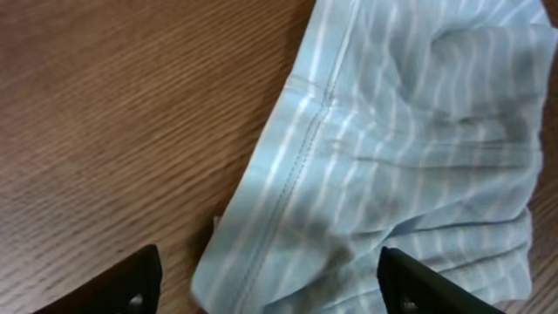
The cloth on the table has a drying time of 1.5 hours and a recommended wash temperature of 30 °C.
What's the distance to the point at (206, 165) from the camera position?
0.120 m

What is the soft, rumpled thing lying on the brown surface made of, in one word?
Fabric

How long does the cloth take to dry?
1.5 hours

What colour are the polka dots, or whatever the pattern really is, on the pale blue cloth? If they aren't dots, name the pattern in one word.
Stripes

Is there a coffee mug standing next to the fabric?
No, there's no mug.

